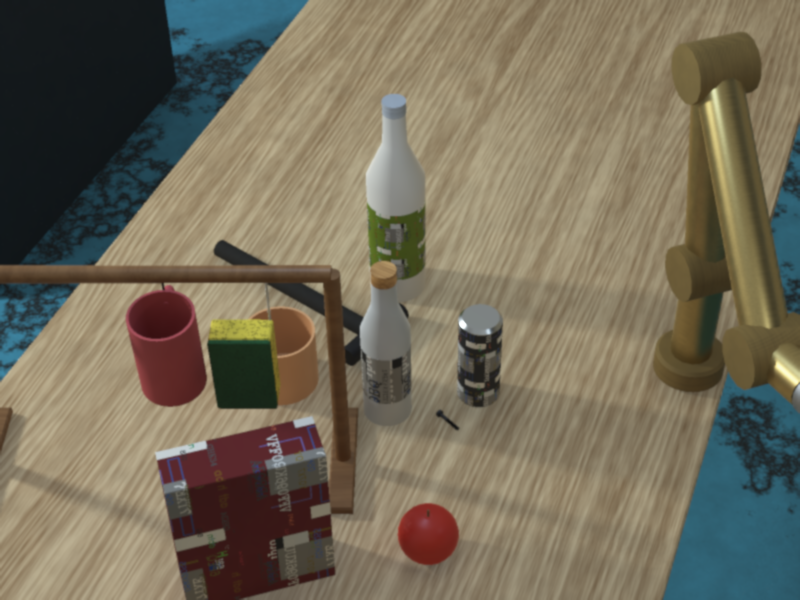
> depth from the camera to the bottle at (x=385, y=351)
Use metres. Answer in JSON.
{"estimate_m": 1.63}
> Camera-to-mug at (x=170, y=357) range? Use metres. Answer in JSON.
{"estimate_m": 1.46}
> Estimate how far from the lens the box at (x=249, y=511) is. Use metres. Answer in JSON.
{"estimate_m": 1.44}
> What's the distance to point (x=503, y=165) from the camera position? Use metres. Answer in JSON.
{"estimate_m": 2.10}
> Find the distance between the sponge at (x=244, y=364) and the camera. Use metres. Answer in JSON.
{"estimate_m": 1.51}
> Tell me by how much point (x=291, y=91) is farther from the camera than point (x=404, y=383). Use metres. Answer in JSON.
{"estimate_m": 0.57}
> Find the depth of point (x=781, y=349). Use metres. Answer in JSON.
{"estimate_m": 1.44}
